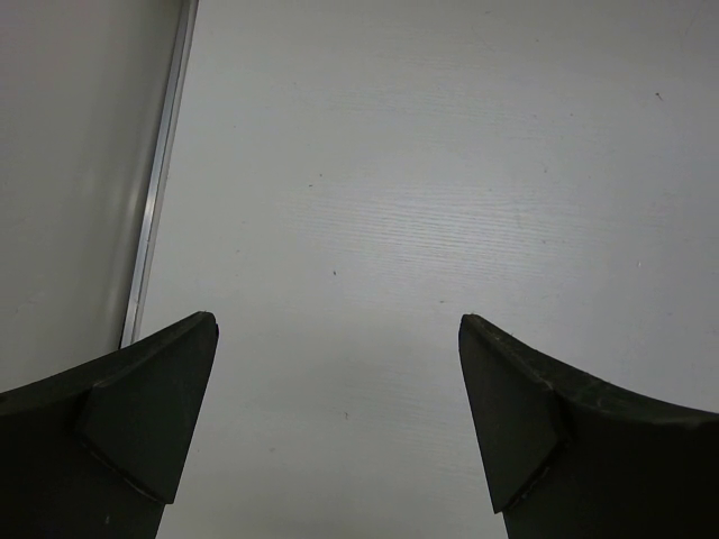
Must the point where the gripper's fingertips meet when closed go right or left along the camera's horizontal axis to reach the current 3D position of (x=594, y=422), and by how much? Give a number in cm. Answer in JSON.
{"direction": "right", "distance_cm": 4.1}

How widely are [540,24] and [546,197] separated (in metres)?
0.192

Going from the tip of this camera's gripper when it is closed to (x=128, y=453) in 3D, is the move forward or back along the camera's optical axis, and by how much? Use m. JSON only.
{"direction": "back", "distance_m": 0.055}

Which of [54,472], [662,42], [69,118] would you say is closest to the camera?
[54,472]

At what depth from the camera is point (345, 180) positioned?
0.457 meters

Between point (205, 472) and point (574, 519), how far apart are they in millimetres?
421

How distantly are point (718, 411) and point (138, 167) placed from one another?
62.6cm

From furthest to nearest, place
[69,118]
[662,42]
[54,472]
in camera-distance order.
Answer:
[662,42], [69,118], [54,472]

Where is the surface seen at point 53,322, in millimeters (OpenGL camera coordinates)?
(-275, -45, -404)

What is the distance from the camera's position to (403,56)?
1.549ft

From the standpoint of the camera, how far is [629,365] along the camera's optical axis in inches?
16.03

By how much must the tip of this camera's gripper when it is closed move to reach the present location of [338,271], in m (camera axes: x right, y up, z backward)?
(-0.007, 0.019, -0.294)

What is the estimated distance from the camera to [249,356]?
43.9 cm

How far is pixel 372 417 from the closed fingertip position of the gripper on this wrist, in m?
0.297

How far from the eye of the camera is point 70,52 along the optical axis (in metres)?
0.389

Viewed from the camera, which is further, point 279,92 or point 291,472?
point 279,92

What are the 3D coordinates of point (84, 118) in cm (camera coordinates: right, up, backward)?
(-25.2, 14.7, -41.4)

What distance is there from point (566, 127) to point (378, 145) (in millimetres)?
193

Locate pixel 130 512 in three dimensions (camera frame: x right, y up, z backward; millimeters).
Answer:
(-48, -53, -96)

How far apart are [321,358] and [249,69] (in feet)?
1.069

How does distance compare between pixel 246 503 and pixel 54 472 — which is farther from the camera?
pixel 246 503

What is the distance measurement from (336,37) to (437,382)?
382 mm

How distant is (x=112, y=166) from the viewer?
46.0 centimetres

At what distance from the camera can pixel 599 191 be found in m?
0.434

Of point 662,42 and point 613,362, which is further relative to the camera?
point 662,42

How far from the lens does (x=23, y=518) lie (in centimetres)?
6.9

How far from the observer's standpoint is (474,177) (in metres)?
0.446
